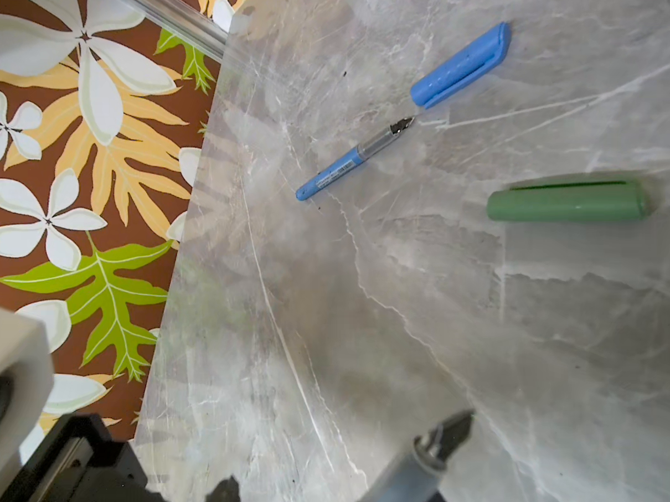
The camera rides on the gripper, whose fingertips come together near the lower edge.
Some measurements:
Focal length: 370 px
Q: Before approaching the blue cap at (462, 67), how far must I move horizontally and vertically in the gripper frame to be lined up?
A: The sideways and vertical offset from the gripper's axis to the blue cap at (462, 67) is 7.8 cm right and 9.8 cm up.
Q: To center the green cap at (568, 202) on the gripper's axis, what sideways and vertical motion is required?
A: Move the gripper 10.0 cm right and 4.9 cm up.
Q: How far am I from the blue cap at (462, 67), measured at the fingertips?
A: It's 21.5 cm.
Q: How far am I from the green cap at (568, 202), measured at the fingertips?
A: It's 14.2 cm.
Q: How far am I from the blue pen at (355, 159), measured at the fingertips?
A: It's 22.4 cm.
